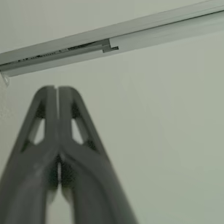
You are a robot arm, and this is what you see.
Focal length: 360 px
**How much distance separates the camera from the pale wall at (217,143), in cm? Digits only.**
94.9

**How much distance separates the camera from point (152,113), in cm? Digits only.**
88.1

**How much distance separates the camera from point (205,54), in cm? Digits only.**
78.0

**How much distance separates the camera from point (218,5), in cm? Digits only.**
69.6

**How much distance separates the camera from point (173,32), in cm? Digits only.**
74.1

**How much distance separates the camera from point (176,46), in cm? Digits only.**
76.5

